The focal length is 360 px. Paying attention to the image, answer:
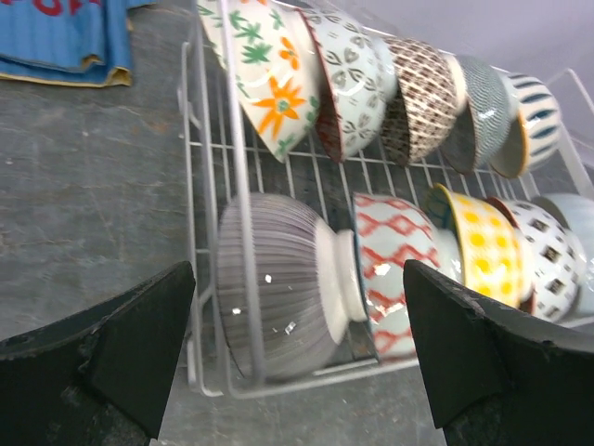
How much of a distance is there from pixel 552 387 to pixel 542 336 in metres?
0.016

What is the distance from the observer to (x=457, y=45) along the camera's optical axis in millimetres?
486

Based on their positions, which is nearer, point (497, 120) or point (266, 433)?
point (266, 433)

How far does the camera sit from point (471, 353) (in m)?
0.089

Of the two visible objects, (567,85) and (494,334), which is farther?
(567,85)

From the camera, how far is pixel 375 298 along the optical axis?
182 mm

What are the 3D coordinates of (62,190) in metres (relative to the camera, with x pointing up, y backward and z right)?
(0.022, -0.257, -0.172)

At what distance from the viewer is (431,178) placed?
437mm

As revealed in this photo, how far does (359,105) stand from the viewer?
0.781ft

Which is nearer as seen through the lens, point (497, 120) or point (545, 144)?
point (497, 120)

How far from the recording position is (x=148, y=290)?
11.1 cm

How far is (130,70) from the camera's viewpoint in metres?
0.293

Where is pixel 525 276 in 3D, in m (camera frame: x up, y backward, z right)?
(-0.035, -0.232, 0.144)

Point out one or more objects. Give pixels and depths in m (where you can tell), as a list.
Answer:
- dish rack [243,186]
- red-lattice bowl [394,265]: 0.186 m

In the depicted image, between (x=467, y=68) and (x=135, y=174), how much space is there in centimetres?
29.1

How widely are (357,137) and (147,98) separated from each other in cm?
19.1

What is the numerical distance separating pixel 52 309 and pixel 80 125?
0.464ft

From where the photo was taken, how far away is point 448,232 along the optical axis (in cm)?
22.8
